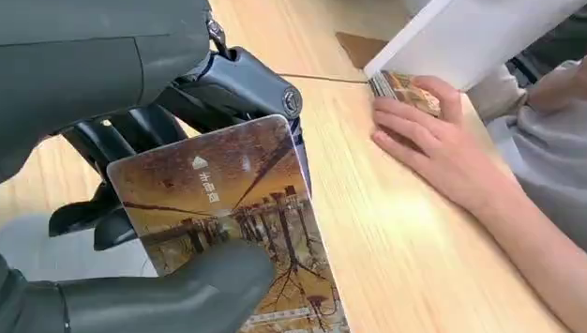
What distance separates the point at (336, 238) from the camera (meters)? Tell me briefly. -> The z-distance from the camera to the point at (336, 238) is 0.305 m.
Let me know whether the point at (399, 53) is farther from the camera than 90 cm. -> no
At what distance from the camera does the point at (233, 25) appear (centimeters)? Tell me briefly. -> The range from the camera to the point at (233, 25) is 37.1 cm.
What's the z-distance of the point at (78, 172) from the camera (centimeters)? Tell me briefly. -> Seen from the camera, the point at (78, 172) lies at a depth of 22.7 cm.
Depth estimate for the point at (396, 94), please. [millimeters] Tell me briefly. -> Seen from the camera, the point at (396, 94) lies at a depth of 421 mm.
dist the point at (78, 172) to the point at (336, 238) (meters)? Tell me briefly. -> Between the point at (78, 172) and the point at (336, 238), the distance is 0.184 m.
